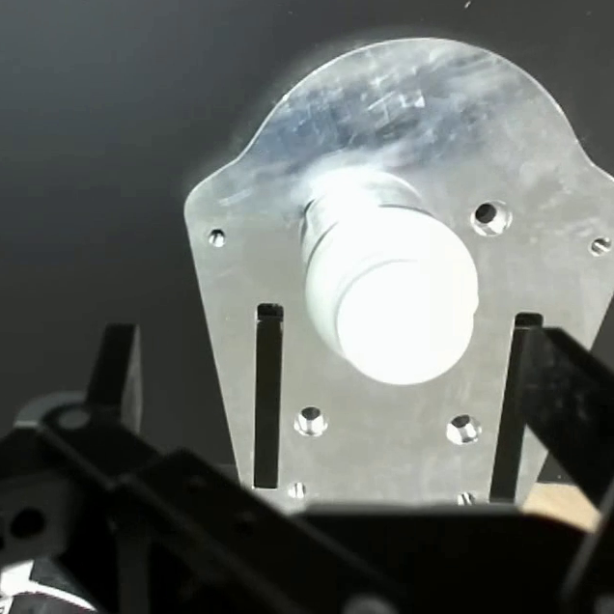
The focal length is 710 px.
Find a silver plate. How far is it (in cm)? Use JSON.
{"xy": [423, 110], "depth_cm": 28.3}
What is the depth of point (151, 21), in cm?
29.8
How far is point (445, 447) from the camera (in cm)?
33.3
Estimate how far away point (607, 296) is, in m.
0.30
